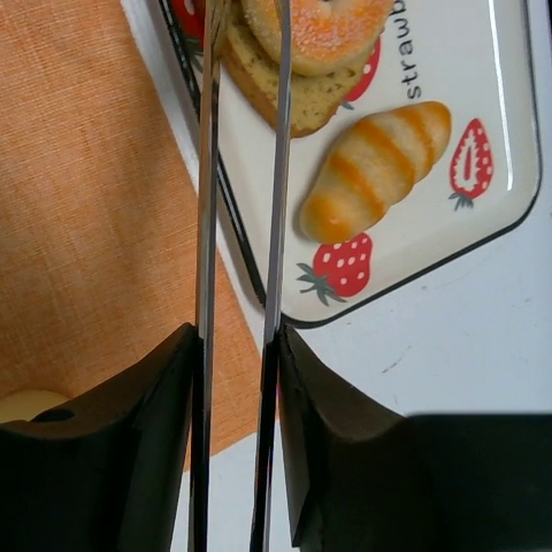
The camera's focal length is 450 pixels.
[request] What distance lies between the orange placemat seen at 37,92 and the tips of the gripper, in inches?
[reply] 6.5 inches
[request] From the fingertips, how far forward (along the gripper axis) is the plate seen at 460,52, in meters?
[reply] 0.256 meters
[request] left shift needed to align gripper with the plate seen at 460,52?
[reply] no
